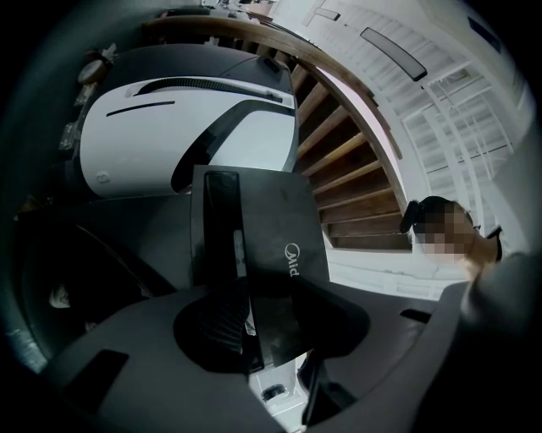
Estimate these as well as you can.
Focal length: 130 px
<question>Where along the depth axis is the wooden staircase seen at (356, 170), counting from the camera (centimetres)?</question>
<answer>About 116.8 cm.</answer>
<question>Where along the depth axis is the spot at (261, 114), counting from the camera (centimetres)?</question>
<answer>About 40.9 cm.</answer>
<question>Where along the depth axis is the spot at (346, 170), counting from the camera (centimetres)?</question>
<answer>About 128.8 cm.</answer>
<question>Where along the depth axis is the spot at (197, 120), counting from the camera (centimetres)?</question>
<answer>About 30.8 cm.</answer>
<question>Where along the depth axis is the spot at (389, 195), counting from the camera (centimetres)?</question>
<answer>About 111.2 cm.</answer>
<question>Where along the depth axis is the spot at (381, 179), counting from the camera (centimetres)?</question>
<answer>About 107.0 cm.</answer>
